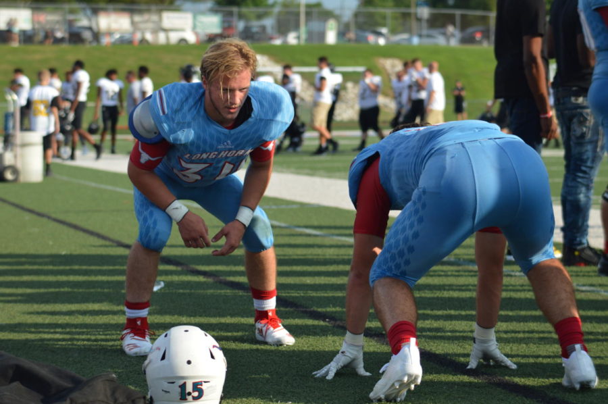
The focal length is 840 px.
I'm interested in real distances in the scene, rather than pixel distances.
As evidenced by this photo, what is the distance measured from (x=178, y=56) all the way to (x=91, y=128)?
2208 centimetres

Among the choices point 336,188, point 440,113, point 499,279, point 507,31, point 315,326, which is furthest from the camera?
point 440,113

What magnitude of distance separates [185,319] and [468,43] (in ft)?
174

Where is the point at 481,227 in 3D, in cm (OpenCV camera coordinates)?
(69, 10, 323)

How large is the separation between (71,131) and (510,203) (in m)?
16.8

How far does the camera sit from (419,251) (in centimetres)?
322

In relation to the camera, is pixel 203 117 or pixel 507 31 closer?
pixel 203 117

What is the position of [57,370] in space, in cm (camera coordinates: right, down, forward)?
(-102, 70, 346)

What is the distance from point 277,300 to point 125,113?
1123 inches

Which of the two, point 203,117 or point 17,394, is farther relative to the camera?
point 203,117

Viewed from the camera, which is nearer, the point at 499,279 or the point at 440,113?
the point at 499,279

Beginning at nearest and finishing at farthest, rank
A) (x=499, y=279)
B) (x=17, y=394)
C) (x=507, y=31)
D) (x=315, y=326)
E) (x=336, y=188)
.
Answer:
(x=17, y=394)
(x=499, y=279)
(x=315, y=326)
(x=507, y=31)
(x=336, y=188)

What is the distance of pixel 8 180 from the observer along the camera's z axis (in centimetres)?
1370

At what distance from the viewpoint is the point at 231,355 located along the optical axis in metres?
4.30

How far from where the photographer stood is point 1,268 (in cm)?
666

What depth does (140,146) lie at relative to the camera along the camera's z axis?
4.13 meters

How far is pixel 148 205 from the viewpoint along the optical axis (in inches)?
171

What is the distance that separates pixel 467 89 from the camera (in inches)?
1710

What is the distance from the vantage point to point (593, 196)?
35.1ft

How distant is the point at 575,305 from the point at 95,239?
17.9ft

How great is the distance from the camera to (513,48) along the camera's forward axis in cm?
657

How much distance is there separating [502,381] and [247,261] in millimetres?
1580

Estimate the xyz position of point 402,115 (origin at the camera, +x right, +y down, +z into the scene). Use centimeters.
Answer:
(255, -224, 2169)
